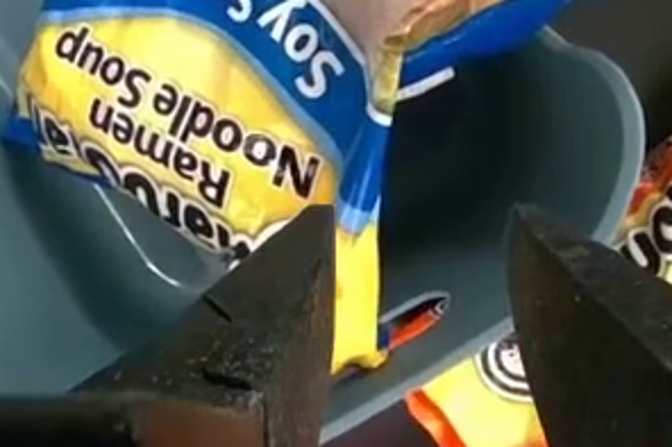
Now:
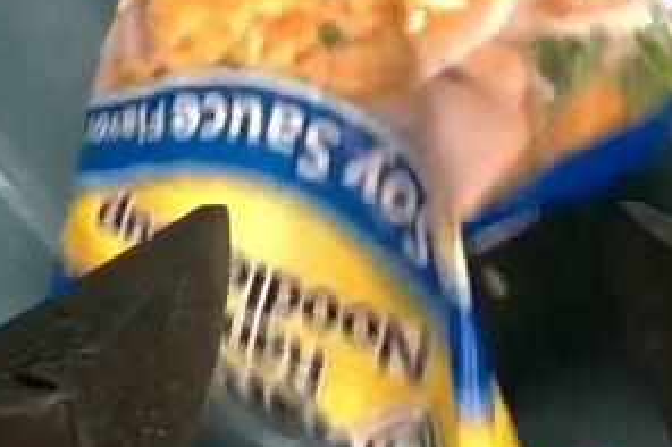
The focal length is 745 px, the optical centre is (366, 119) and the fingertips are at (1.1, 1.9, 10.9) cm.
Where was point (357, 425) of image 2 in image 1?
[247, 233]
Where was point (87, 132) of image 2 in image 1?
out of view
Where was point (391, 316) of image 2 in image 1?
[286, 142]
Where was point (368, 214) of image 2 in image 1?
[275, 54]
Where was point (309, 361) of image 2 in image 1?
[217, 177]
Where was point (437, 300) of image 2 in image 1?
[325, 128]
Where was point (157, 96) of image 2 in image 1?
out of view
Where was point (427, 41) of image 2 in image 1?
out of view
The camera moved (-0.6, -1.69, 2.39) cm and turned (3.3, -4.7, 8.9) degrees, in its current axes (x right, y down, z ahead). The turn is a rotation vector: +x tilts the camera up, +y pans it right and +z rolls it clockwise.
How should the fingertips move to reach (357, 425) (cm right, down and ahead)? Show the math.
Same point in image 1: (247, 233)
Lens distortion: small
Corrected for the turn = (247, 233) rotated by (-3.3, 4.7, -8.9) degrees = (330, 288)
Disparity in y = 288 − 425 = -137 px
Pixels from centre = 288 − 119 = 169 px
Depth = (focal length × move down − pixels from centre × move ahead) ÷ disparity = (745 × (-1.69) − 169 × 2.39) ÷ (-137) = (-1259.05 − 403.91) ÷ (-137) = -1662.96 ÷ (-137) = 12.1 cm
Right of the camera = (x − centre x) × depth ÷ focal length = (357 − 366) × 12.1 ÷ 745 = -0.1 cm
Down from the camera = (y − centre y) × depth ÷ focal length = (425 − 119) × 12.1 ÷ 745 = 5.0 cm
Offset = (right, down, depth) − fingertips = (-0.1, 5.0, 12.1) − (1.1, 1.9, 10.9) = (-1.2, 3.1, 1.2) cm
Between the fingers? no
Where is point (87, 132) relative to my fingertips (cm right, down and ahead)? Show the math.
Same point in image 1: out of view, so can't triangulate
Depth by eye ≈ 14.9 cm
Right of the camera = (x − centre x) × depth ÷ focal length = (87 − 366) × 14.9 ÷ 745 = -5.6 cm
Down from the camera = (y − centre y) × depth ÷ focal length = (132 − 119) × 14.9 ÷ 745 = 0.3 cm
Offset = (right, down, depth) − fingertips = (-5.6, 0.3, 14.9) − (1.1, 1.9, 10.9) = (-6.7, -1.6, 4.0) cm
Between the fingers? no
